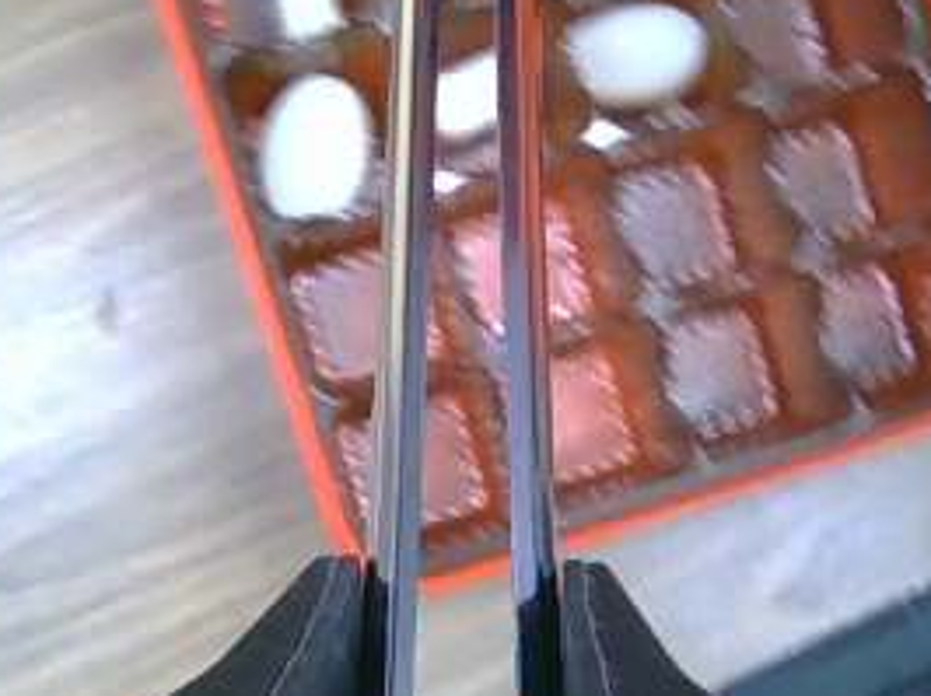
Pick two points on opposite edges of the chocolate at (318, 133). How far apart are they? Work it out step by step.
True span ≈ 3.7 cm
Endpoints: (318, 75), (318, 218)
Span in the image = 218 - 75 = 143 px
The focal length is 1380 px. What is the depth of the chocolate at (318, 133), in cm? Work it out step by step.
Distance from the camera = focal length × true span / span in the image = 1380 × 3.7 / 143 = 35.7 cm
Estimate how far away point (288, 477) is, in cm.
37.1
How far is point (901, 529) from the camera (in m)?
0.399
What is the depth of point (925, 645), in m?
0.404
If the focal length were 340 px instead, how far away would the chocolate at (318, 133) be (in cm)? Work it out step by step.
Distance from the camera = focal length × true span / span in the image = 340 × 3.7 / 143 = 8.8 cm
